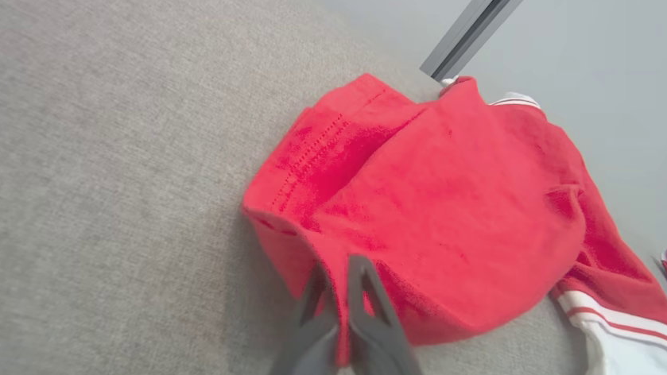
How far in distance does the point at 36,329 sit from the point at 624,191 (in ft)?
3.571

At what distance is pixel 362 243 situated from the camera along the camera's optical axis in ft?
0.482

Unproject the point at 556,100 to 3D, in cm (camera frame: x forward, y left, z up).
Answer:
(76.2, -43.4, 17.0)

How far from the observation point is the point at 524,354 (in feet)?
0.624

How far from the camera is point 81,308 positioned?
4.28 inches

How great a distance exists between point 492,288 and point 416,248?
0.036 meters

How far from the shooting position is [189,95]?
0.597ft

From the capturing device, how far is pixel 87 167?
0.135 metres

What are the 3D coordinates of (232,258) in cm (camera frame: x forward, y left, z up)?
(14.1, 3.7, -2.6)

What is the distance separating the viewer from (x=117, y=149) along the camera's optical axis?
144 mm

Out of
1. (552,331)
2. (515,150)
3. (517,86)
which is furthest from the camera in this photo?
(517,86)

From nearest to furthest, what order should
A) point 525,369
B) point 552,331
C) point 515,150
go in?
1. point 525,369
2. point 552,331
3. point 515,150

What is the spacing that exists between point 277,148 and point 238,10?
0.438ft

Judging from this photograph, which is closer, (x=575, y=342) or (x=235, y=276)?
(x=235, y=276)

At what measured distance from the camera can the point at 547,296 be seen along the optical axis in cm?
23.2

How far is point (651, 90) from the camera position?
731 mm

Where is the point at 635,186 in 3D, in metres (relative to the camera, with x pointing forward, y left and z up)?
(0.867, -0.701, 0.006)

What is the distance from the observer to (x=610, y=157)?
32.63 inches

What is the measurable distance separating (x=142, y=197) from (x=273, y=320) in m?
0.063

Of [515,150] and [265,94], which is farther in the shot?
[515,150]

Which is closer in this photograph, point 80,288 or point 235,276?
point 80,288

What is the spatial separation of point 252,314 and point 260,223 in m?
0.032

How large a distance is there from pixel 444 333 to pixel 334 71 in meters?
0.199
